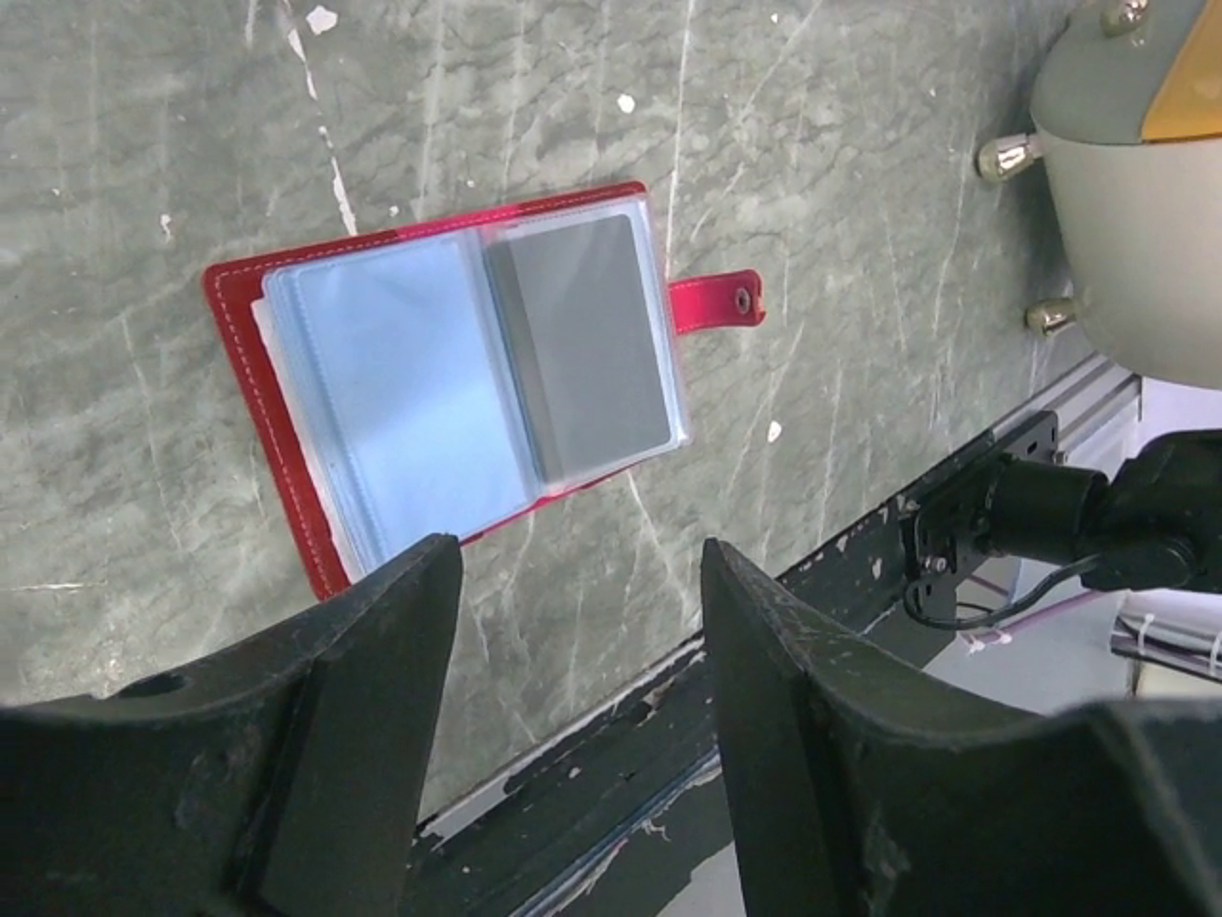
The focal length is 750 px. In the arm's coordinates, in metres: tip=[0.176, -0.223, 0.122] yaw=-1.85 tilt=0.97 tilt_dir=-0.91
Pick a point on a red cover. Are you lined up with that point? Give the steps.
Red cover: at (722, 300)
Spot straight below the gripper: (399, 491)
Error right in the picture: about 0.129 m
Error up in the picture: about 0.062 m
Picture right, in the arm's axes = (cos(yaw), sin(yaw)) = (cos(-1.85), sin(-1.85)) = (-0.276, -0.961)
Picture up, in the arm's axes = (-sin(yaw), cos(yaw)) = (0.961, -0.276)
Move = error right * picture right + error up * picture up = 0.129 * (-0.276, -0.961) + 0.062 * (0.961, -0.276) = (0.024, -0.141) m
Goal = tip + move = (0.176, -0.223) + (0.024, -0.141) = (0.200, -0.364) m
Length of the move = sqrt(0.024^2 + (-0.141)^2) = 0.143 m
Lined up (within 0.02 m)? 0.143 >= 0.02, so no
